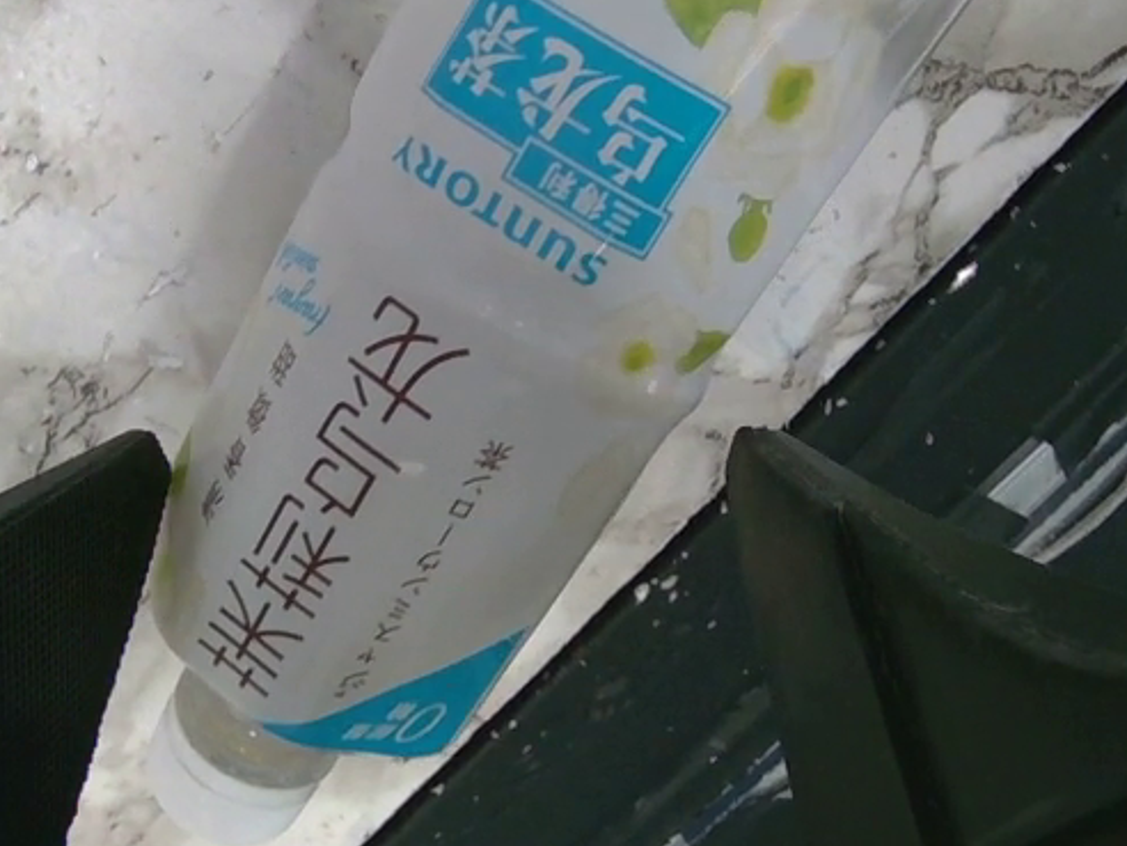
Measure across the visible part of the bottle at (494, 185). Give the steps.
Actual size: about 5.5 cm
Endpoints: (357, 91), (723, 343)
Size in the image = sqrt((723 - 357)^2 + (343 - 91)^2) = 444 px
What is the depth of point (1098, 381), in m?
0.207
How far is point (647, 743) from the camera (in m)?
0.231
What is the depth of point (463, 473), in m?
0.125
